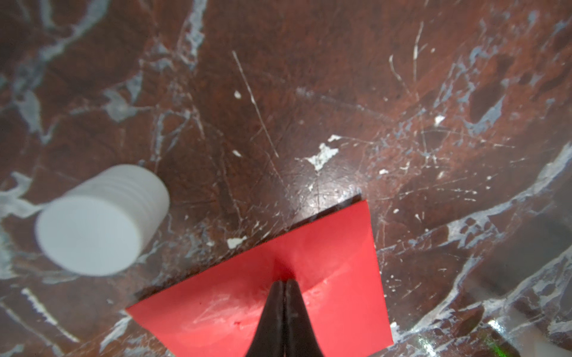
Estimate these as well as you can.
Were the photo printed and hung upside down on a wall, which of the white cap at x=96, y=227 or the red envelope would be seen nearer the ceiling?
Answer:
the red envelope
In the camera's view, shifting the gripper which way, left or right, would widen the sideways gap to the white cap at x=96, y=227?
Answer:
right
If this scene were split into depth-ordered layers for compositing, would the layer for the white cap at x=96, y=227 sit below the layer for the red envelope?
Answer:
no
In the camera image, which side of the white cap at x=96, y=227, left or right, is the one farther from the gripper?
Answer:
left
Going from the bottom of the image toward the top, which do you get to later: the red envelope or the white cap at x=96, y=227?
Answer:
the white cap
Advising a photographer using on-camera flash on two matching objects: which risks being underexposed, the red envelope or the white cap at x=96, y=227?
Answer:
the red envelope
